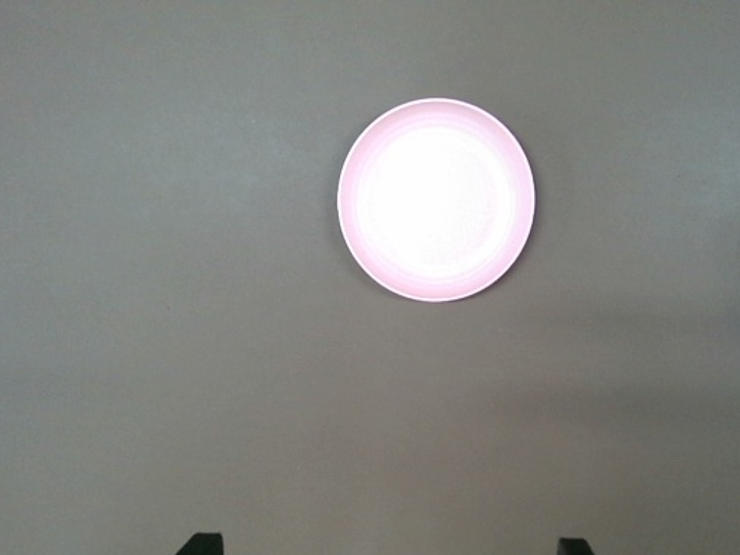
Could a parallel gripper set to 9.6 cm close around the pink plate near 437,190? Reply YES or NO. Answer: NO
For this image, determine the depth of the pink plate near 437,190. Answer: roughly 23 in
